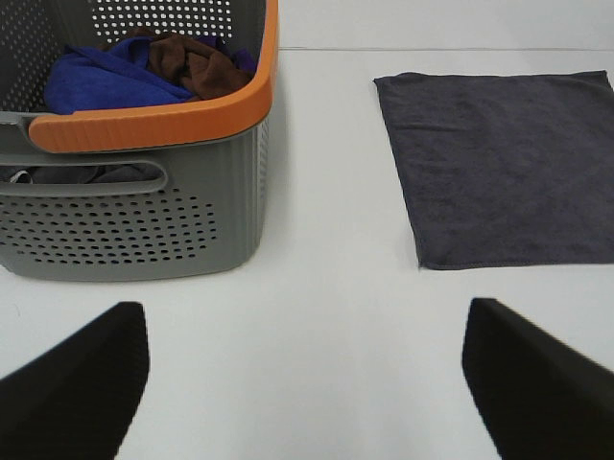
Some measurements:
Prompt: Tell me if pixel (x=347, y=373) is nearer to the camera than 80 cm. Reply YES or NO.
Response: YES

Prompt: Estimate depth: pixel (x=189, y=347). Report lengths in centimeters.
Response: 38.8 cm, roughly.

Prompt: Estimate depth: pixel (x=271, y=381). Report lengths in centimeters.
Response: Depth: 37.1 cm.

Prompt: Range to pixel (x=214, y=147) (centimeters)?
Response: Its depth is about 31.3 cm.

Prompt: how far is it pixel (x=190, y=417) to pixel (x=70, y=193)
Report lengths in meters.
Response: I get 0.183 m.

